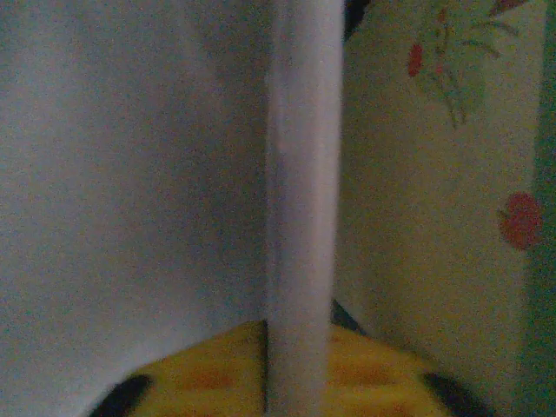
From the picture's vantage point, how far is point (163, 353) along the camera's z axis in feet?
0.454

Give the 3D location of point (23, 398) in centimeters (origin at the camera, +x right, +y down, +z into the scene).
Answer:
(-9.6, 7.1, 12.9)

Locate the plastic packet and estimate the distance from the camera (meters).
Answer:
(301, 200), 0.059 meters

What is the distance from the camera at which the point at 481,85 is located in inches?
2.28

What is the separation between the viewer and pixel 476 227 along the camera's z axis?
0.060m

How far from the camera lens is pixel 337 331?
8.0cm

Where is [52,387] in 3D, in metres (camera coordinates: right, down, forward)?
(-0.087, 0.068, 0.132)

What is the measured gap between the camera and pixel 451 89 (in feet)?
0.211

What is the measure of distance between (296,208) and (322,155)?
0.033 feet

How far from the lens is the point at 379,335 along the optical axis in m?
0.089

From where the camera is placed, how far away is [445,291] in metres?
0.067

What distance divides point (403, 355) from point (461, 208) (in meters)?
0.031

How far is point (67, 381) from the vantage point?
133 mm

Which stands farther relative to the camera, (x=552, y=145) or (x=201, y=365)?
(x=201, y=365)

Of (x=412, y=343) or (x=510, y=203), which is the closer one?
(x=510, y=203)

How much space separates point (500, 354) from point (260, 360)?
43 millimetres
